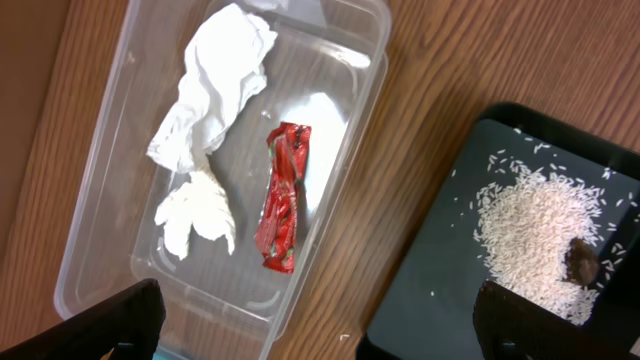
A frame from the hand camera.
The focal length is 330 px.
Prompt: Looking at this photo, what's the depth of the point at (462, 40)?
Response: The distance from the camera to the point at (462, 40) is 29 cm.

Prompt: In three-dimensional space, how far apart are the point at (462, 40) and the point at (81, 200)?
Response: From the point at (462, 40) to the point at (81, 200) it is 35 cm.

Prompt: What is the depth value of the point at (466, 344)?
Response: The camera depth at the point at (466, 344) is 31 cm.

